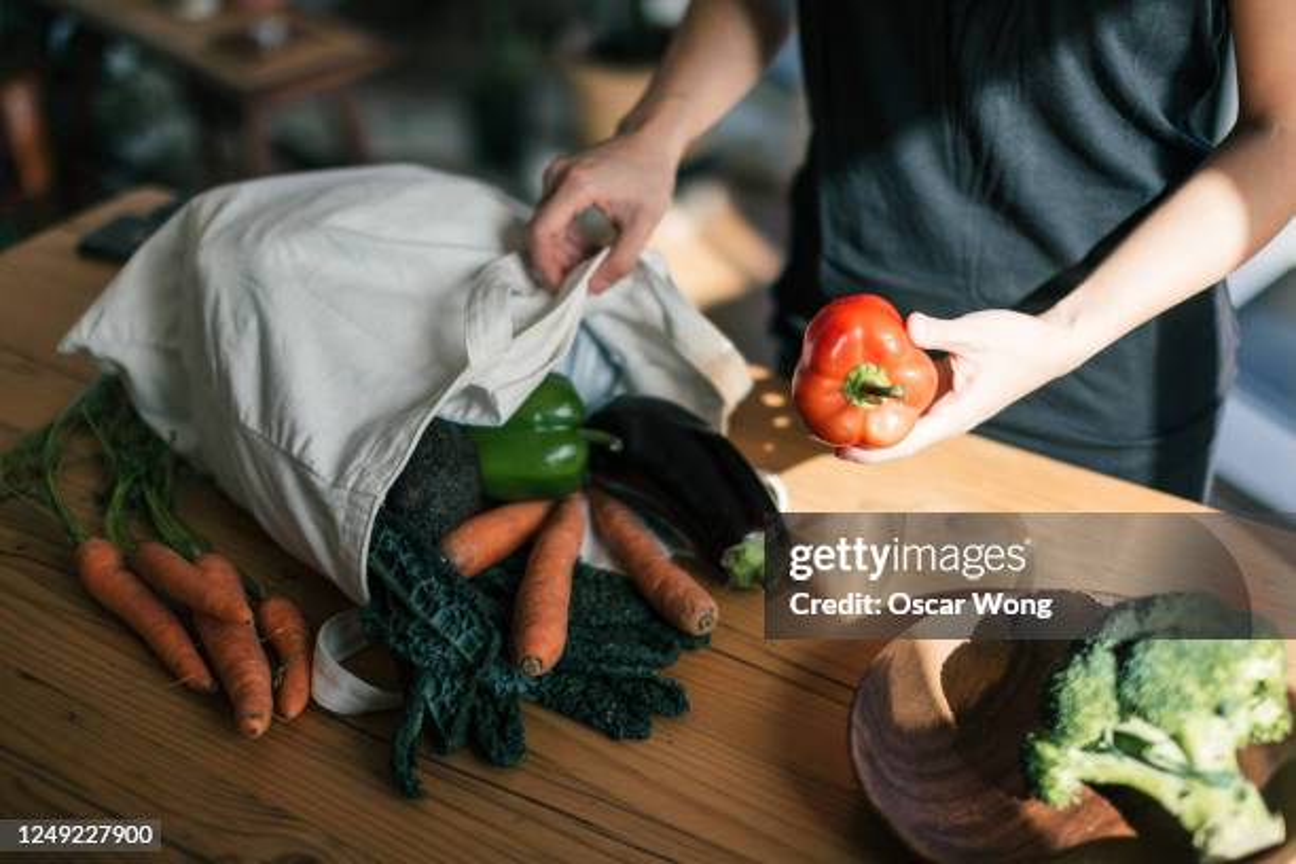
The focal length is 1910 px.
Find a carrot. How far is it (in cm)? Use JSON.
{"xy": [547, 589], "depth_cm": 110.3}
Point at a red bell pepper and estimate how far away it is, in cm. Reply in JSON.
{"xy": [860, 375], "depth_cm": 110.2}
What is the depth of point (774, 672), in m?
1.104
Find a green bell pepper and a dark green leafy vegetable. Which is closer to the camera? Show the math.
Green bell pepper: pixel (538, 445), depth ≈ 119.2 cm
Dark green leafy vegetable: pixel (483, 668), depth ≈ 106.9 cm
Compare the depths: 106.9 < 119.2
Closer to the camera: dark green leafy vegetable
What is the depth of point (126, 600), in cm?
112.0
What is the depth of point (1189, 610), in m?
0.990
